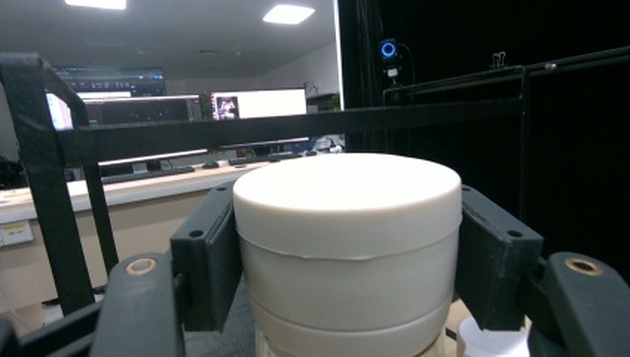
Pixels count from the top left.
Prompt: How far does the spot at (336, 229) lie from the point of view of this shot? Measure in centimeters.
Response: 6.4 centimeters

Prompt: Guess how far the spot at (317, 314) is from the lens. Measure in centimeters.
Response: 7.0 centimeters

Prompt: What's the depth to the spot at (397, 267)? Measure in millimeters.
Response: 67 millimeters

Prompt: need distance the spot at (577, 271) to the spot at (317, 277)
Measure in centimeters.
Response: 5.3 centimeters

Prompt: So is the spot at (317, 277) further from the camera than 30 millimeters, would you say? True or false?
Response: True

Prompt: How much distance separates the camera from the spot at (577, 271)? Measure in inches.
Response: 2.6 inches

